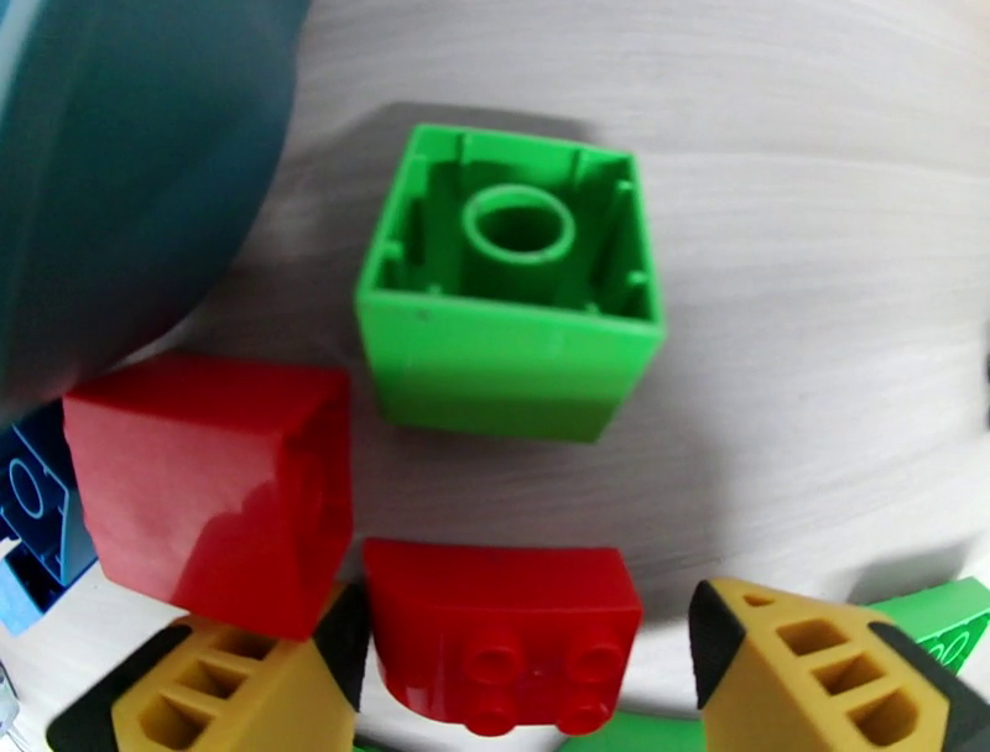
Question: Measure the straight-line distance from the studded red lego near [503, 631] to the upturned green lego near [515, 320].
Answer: 4.7 cm

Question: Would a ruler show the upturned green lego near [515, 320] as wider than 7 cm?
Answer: no

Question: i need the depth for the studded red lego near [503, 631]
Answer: 6.9 cm

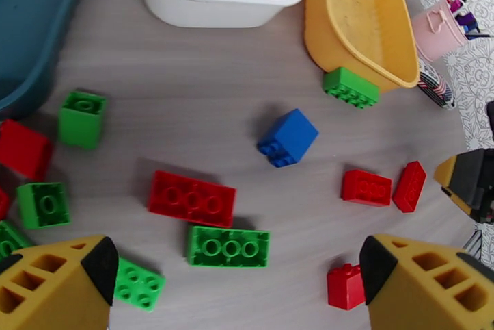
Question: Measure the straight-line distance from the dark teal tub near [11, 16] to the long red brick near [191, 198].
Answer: 24.2 cm

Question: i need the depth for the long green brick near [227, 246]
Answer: 21.4 cm

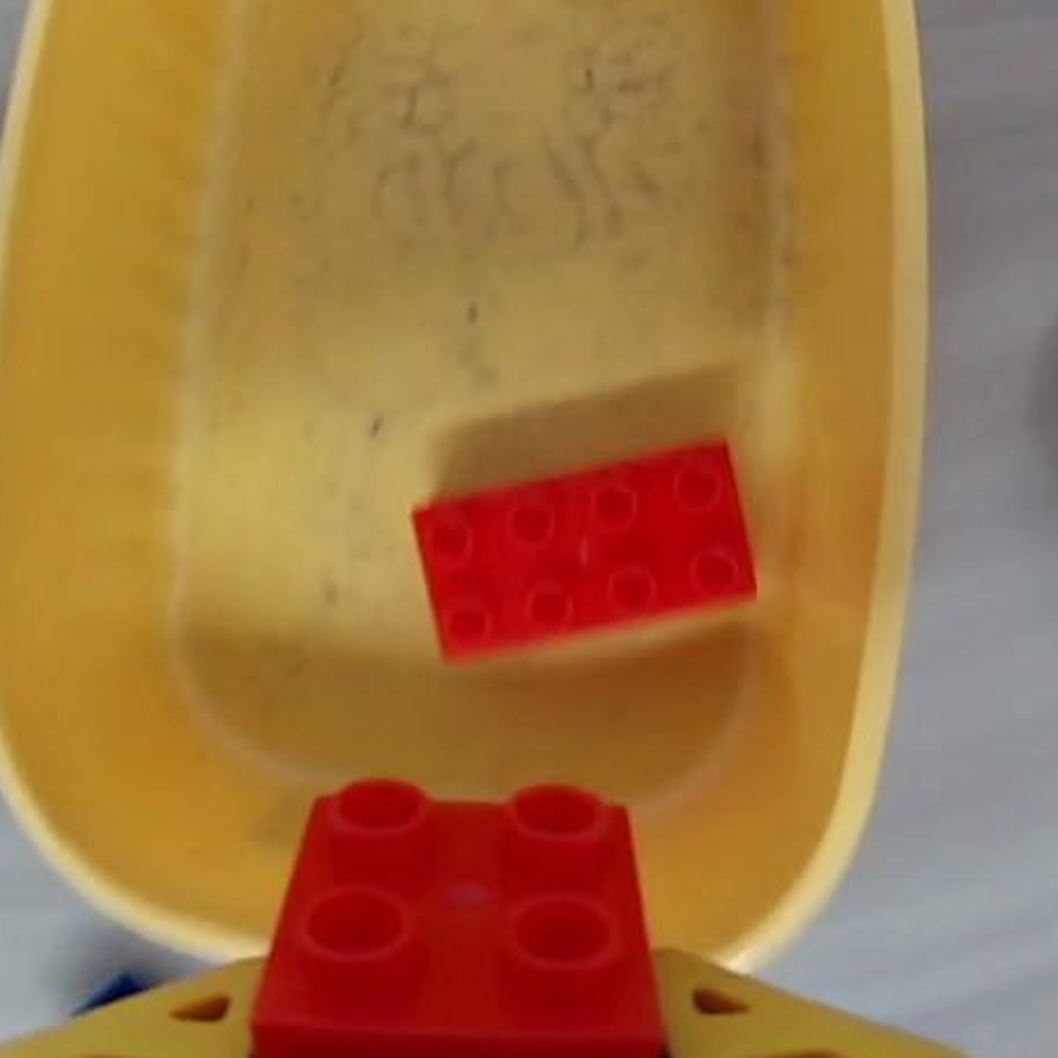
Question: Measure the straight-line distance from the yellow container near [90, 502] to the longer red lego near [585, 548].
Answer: 10.2 cm

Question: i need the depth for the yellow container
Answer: 19.3 cm

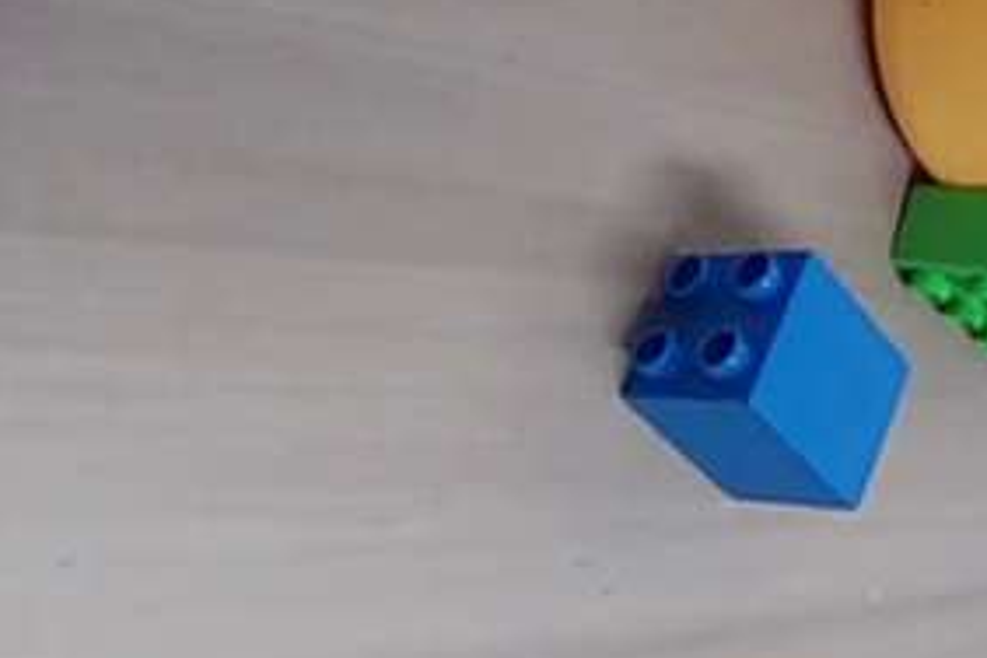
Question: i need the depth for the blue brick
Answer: 24.7 cm

